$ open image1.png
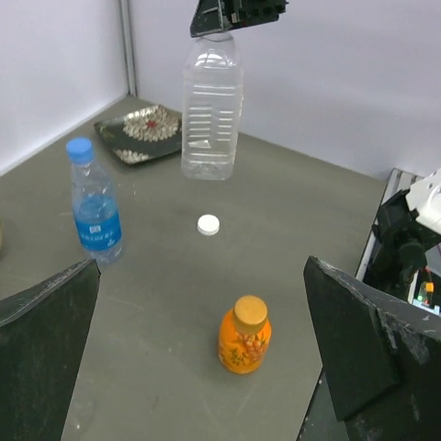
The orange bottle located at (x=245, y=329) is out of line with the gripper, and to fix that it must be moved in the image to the left.
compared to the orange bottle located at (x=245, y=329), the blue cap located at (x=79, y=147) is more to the left in this shot.
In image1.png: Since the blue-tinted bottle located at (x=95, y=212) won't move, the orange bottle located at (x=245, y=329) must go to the left in the image to meet it.
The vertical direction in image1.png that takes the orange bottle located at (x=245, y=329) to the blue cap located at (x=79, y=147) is up.
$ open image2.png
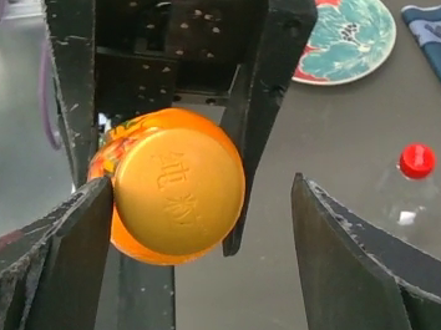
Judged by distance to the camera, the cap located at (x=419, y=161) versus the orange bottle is farther.
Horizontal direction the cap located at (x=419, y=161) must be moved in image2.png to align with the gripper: left.
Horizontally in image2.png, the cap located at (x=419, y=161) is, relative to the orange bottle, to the right.
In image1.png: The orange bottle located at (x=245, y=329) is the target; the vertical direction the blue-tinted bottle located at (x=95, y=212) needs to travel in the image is down.
